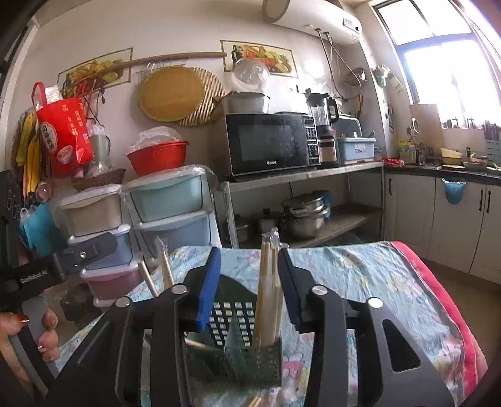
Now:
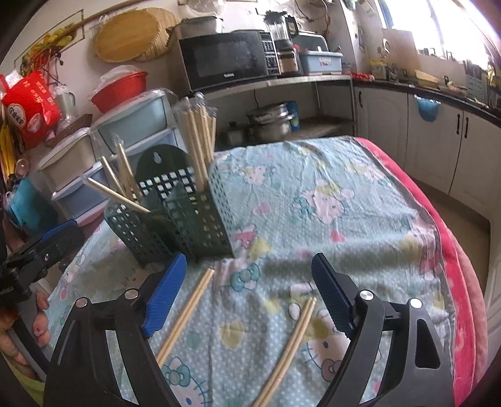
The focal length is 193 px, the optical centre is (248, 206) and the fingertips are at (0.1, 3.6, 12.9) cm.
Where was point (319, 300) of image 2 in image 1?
out of view
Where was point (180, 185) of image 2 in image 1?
[234, 318]
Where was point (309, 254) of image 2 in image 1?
[355, 387]
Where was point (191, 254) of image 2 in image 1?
[236, 379]
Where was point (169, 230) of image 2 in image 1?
[215, 356]
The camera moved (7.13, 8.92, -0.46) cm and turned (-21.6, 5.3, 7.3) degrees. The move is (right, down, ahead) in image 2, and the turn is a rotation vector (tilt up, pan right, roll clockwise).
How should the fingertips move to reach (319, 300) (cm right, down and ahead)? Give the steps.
Same point in image 1: out of view, so can't triangulate
Depth by eye ~ 18.1 cm
Right of the camera ~ 7.6 cm
Down from the camera ~ 10.2 cm
From the fingertips = (right, down, depth) - fingertips = (7.6, 10.2, 18.1) - (0.1, 3.6, 12.9) = (7.5, 6.6, 5.2) cm
Between the fingers? no
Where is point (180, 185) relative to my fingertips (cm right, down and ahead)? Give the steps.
Same point in image 1: (234, 318)
Lens distortion: too large to triangulate
Depth by eye ~ 26.6 cm
Right of the camera ~ -9.9 cm
Down from the camera ~ -3.0 cm
From the fingertips = (right, down, depth) - fingertips = (-9.9, -3.0, 26.6) - (0.1, 3.6, 12.9) = (-10.0, -6.6, 13.7) cm
Between the fingers? no
